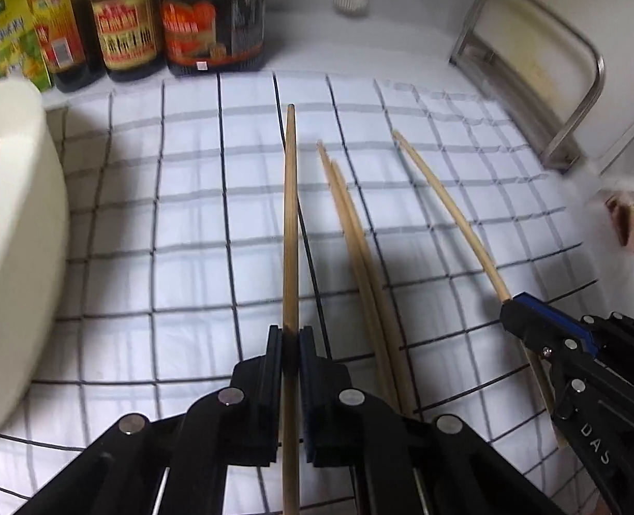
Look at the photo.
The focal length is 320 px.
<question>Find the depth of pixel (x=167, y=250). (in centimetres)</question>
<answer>Approximately 17 centimetres.</answer>
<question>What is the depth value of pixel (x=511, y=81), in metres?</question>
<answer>Approximately 0.36 metres.</answer>
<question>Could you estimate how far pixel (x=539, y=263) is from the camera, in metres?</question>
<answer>Approximately 0.22 metres.</answer>
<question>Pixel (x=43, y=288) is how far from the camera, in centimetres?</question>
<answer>Approximately 12 centimetres.</answer>
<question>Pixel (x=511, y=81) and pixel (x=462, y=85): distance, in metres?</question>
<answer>Approximately 0.10 metres.</answer>
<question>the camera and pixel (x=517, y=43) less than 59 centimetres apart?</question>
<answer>Yes.</answer>
